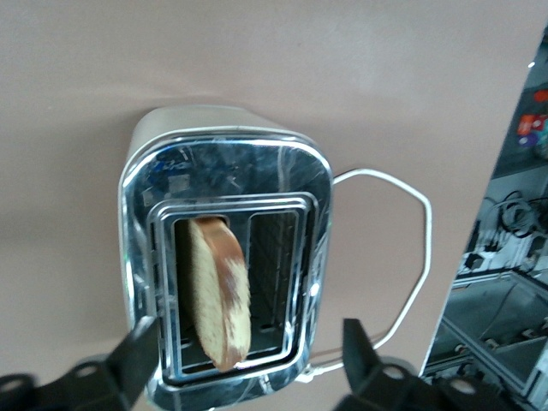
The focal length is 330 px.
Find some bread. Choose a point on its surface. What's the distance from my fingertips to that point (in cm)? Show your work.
Where the fingertips would meet: at (254, 327), depth ≈ 16.4 cm
Bread: at (217, 282), depth ≈ 20.5 cm
Ahead = object depth − fingertip depth = 20.5 − 16.4 = 4.1 cm
Right of the fingertips ≈ -2.5 cm
Down from the fingertips ≈ -1.3 cm
Total distance = √(ahead² + right² + down²) = √(4.1² + (-2.5)² + (-1.3)²) = 5.0 cm
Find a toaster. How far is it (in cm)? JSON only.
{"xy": [225, 163], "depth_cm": 21.3}
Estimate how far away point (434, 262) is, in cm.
59.6
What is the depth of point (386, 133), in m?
0.458
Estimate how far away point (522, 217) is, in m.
1.751
